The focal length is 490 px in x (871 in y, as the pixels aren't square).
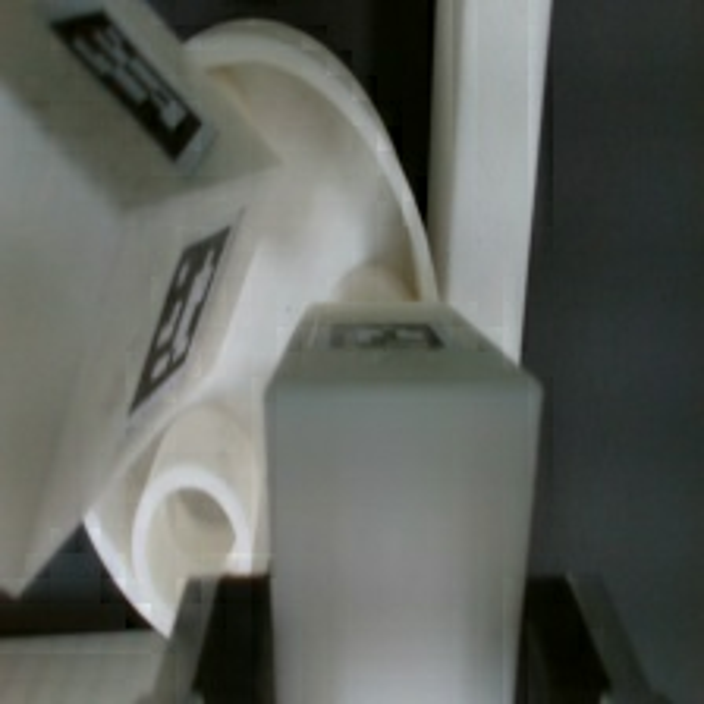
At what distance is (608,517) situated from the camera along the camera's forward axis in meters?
0.180

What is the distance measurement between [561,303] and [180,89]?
0.120 meters

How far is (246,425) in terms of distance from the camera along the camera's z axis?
0.151 metres

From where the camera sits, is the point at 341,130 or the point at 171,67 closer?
the point at 171,67

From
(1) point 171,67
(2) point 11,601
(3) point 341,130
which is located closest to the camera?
(1) point 171,67

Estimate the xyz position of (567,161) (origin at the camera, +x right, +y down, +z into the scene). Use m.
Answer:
(0.064, -0.031, 0.151)

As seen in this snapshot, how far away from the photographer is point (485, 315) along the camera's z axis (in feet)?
0.415

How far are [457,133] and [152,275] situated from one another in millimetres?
72

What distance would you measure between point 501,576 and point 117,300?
0.058 meters

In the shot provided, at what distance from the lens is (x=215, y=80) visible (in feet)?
0.409

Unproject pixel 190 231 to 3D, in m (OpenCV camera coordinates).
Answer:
(-0.028, -0.011, 0.084)

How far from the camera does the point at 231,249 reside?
0.114m

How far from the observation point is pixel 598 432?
172 mm

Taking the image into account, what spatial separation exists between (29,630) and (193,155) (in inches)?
5.64

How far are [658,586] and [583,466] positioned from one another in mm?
46

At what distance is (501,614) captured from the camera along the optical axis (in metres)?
0.074

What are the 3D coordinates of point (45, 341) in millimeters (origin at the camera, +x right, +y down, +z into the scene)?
(-39, 0, 63)

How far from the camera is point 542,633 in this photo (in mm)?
76

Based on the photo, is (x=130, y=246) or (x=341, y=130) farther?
(x=341, y=130)

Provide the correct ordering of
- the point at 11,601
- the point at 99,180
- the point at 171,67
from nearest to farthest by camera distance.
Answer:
the point at 99,180
the point at 171,67
the point at 11,601

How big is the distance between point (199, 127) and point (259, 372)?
58 millimetres

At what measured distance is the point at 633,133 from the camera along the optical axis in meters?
0.151

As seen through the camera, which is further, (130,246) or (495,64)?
(495,64)
